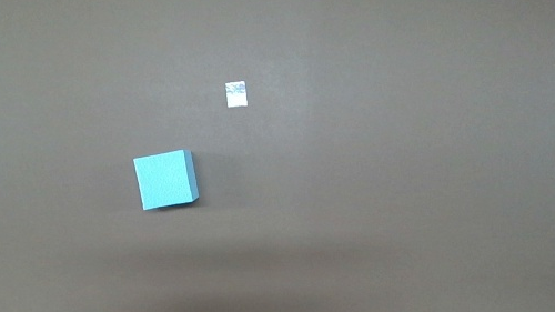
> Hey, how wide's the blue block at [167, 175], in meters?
Roughly 0.065 meters
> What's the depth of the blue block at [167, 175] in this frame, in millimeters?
Roughly 494 millimeters
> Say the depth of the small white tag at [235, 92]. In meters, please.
Roughly 0.526 meters
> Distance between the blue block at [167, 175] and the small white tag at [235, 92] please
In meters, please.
Roughly 0.135 meters
